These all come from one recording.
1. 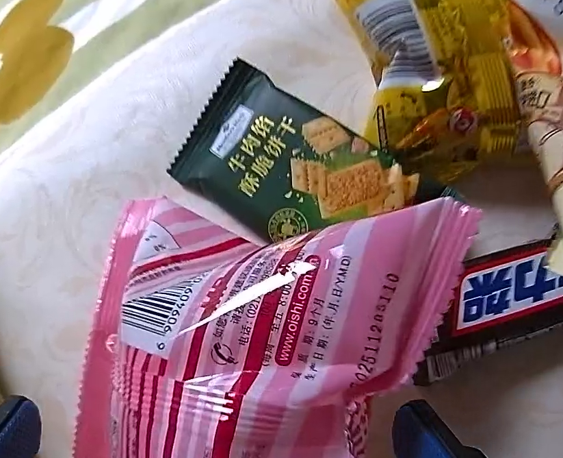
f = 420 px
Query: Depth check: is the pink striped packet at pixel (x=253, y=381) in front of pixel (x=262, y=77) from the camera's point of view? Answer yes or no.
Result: Yes.
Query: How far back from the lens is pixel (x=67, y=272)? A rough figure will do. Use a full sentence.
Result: The distance between the lens and pixel (x=67, y=272) is 7 inches.
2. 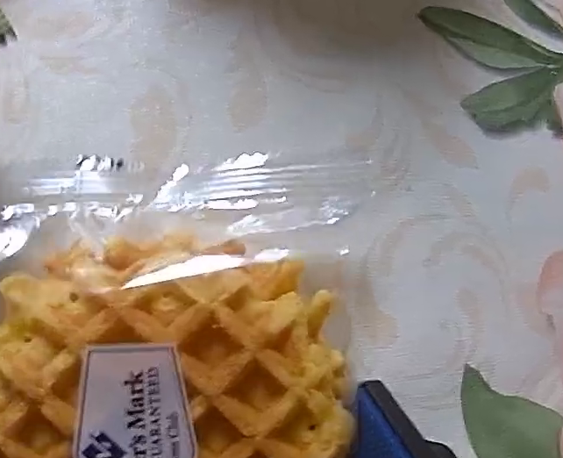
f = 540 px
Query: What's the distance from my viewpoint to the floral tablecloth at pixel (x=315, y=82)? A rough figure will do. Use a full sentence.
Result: The distance from the camera to the floral tablecloth at pixel (x=315, y=82) is 5 inches.
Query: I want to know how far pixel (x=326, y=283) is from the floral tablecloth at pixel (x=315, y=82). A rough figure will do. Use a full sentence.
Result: The estimated distance from the floral tablecloth at pixel (x=315, y=82) to pixel (x=326, y=283) is 2 inches.
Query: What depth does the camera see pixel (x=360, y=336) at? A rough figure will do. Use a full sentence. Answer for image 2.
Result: Pixel (x=360, y=336) has a depth from the camera of 5 inches.
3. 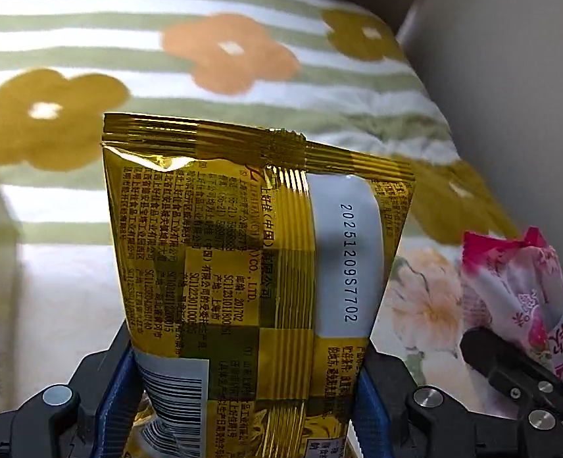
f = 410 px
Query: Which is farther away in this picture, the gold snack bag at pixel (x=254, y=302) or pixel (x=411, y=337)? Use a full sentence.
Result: Depth comparison of the gold snack bag at pixel (x=254, y=302) and pixel (x=411, y=337): the farther is pixel (x=411, y=337).
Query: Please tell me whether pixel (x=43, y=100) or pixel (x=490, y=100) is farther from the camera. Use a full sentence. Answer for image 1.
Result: In terms of distance to the camera, between pixel (x=43, y=100) and pixel (x=490, y=100) the larger belongs to pixel (x=43, y=100).
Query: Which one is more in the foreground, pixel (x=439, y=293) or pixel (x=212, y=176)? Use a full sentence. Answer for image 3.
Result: Looking at pixel (x=439, y=293) and pixel (x=212, y=176), what sits nearer the lens is pixel (x=212, y=176).
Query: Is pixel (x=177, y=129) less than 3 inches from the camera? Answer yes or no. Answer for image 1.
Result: No.
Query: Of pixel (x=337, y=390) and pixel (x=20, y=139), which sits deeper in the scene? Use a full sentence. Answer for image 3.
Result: Between pixel (x=20, y=139) and pixel (x=337, y=390), the one that lies farther from the camera is pixel (x=20, y=139).
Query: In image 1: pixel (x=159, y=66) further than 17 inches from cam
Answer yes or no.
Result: No.
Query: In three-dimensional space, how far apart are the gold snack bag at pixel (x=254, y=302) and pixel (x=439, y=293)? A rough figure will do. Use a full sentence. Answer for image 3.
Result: The distance of the gold snack bag at pixel (x=254, y=302) from pixel (x=439, y=293) is about 14 inches.
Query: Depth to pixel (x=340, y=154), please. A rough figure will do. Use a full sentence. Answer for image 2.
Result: As far as I can tell, pixel (x=340, y=154) is 5 inches from the camera.
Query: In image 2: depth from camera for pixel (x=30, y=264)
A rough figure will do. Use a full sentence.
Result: The camera is separated from pixel (x=30, y=264) by 4 inches.
